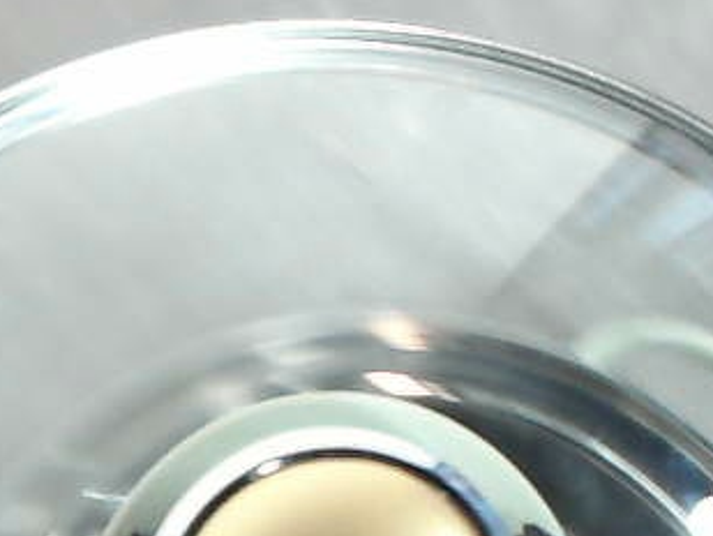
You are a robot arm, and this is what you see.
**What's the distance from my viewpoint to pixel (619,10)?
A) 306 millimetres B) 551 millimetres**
B

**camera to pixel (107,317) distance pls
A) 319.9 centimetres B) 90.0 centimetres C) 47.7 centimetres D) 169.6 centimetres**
C

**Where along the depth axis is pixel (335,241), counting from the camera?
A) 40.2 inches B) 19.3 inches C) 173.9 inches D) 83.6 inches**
B

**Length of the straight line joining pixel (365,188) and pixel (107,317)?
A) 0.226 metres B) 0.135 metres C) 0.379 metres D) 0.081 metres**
B

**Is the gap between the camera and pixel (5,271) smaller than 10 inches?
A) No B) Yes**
A

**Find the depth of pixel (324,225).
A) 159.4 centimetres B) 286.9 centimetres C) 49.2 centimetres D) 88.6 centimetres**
C

